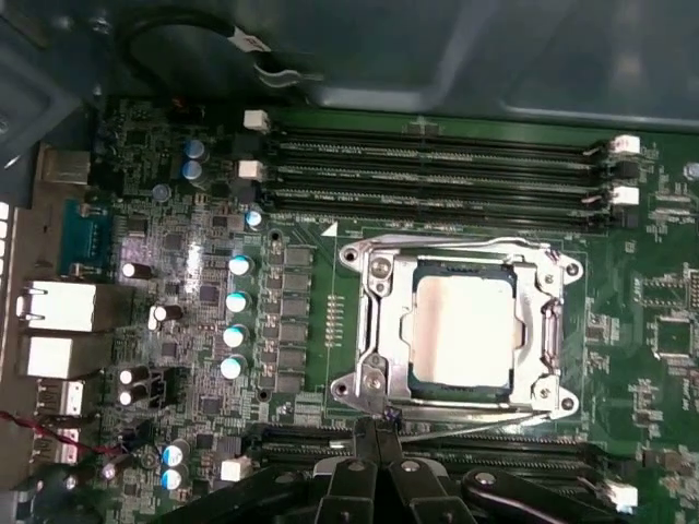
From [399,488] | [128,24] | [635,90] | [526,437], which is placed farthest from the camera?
[526,437]

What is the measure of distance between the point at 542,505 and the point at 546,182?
0.441 feet

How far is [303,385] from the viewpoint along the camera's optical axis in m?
0.18

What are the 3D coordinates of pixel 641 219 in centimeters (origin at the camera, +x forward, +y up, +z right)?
(18.8, 2.1, 12.9)

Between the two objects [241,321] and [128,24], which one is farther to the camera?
[241,321]

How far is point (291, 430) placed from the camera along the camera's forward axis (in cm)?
17.7

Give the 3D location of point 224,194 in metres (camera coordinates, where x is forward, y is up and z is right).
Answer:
(0.187, 0.032, -0.053)

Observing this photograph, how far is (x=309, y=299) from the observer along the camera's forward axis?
18.4 centimetres

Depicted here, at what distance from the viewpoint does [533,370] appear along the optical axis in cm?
17.6

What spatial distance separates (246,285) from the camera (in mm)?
184

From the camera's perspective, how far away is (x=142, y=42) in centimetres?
14.3

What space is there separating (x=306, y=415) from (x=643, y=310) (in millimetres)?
152

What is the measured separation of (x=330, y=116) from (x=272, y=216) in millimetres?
51

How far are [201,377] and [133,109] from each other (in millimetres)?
120

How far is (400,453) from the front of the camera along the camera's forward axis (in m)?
0.12

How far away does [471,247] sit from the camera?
18.3 cm

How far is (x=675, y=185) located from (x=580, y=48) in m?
0.09

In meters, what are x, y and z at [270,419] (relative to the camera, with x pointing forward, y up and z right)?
(0.181, -0.064, -0.033)

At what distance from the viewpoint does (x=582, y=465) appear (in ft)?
0.58

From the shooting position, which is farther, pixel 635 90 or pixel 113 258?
pixel 113 258

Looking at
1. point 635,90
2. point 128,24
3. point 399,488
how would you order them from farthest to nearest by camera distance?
point 635,90 → point 128,24 → point 399,488

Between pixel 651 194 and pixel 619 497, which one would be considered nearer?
pixel 619 497

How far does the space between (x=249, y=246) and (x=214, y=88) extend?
6.7 centimetres
